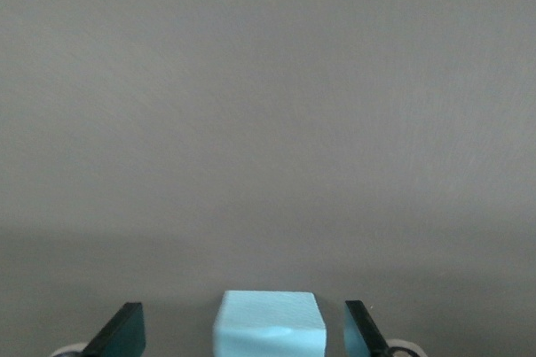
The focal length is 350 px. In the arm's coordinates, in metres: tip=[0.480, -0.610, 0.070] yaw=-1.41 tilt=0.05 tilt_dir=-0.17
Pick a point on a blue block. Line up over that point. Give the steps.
Blue block: pixel (269, 334)
Going straight down, the gripper lands at: (251, 274)
Gap right in the image: about 0.012 m
Gap up in the image: about -0.022 m
Image right, in the arm's axes = (cos(yaw), sin(yaw)) = (cos(-1.41), sin(-1.41)) = (0.160, -0.987)
Image up, in the arm's axes = (-sin(yaw), cos(yaw)) = (0.987, 0.160)
Move = gap right * image right + gap up * image up = 0.012 * (0.160, -0.987) + (-0.022) * (0.987, 0.160) = (-0.020, -0.015) m
New position = tip + move = (0.480, -0.610) + (-0.020, -0.015) = (0.460, -0.625) m
Distance to move = sqrt((-0.020)^2 + (-0.015)^2) = 0.025 m
Lined up to begin with (within 0.02 m)? 0.025 >= 0.02, so no
